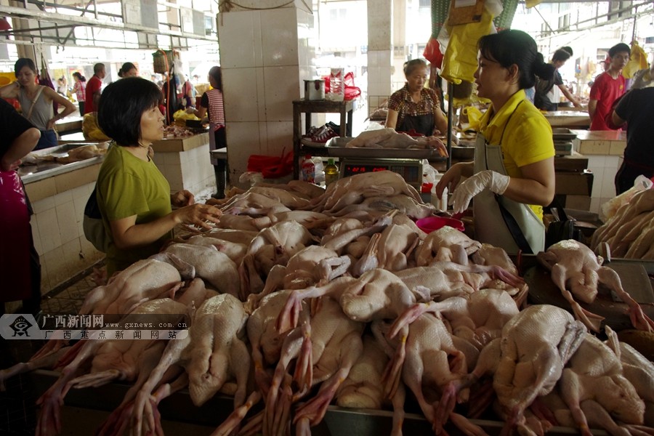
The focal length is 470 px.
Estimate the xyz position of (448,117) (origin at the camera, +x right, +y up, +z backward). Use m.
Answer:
(0.95, 0.79, -3.66)

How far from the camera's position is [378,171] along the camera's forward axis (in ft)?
10.2

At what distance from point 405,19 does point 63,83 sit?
1201 centimetres

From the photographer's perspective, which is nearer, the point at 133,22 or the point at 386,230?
the point at 386,230

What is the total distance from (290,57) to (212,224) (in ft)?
7.68

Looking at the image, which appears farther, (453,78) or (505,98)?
(453,78)

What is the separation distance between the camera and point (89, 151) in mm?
5422

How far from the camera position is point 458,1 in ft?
9.58

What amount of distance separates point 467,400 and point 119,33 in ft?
58.5

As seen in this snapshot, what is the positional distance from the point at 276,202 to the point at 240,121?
6.87ft

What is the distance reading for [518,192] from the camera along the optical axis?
2293 mm

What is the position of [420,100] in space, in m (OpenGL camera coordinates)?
(1.07, 1.34, -5.36)

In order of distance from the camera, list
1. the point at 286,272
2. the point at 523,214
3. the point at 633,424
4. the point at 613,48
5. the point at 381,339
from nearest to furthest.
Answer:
the point at 633,424 → the point at 381,339 → the point at 286,272 → the point at 523,214 → the point at 613,48

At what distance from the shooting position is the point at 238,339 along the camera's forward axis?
1.45 meters

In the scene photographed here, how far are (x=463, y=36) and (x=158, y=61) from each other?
640cm

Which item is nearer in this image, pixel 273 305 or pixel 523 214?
pixel 273 305

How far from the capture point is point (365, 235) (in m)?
2.14

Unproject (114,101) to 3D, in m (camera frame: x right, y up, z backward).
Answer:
(-0.97, 0.53, -2.13)

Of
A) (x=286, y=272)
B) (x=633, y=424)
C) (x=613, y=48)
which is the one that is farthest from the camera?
(x=613, y=48)

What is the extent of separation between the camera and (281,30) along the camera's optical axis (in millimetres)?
4297

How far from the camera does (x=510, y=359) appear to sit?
1310 millimetres

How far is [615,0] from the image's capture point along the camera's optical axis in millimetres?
8117

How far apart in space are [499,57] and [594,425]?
71.3 inches
